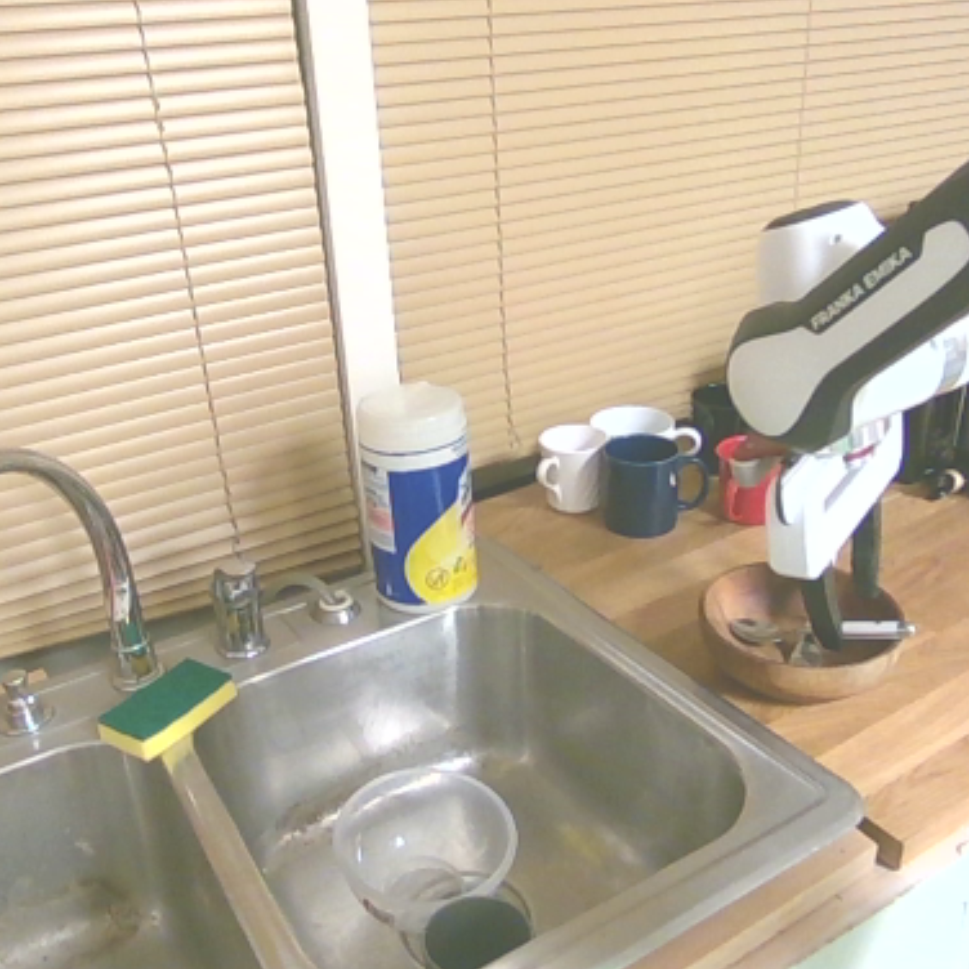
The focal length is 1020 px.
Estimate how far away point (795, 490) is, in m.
0.737
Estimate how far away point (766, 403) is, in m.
0.638
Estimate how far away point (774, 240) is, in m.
0.723
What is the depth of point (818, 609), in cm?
81.1
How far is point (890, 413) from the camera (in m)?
0.649
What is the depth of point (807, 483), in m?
0.735
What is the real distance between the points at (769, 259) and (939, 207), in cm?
22.5
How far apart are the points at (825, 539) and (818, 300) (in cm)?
24.1
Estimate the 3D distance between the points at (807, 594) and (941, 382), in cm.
22.4
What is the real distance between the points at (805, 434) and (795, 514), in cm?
12.2
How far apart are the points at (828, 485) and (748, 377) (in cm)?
16.1
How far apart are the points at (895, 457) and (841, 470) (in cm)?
11.4
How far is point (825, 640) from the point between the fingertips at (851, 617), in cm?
5.0
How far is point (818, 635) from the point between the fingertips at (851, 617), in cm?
5.2
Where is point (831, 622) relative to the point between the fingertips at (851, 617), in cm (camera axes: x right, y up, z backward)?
-3.6, 0.3, 4.9
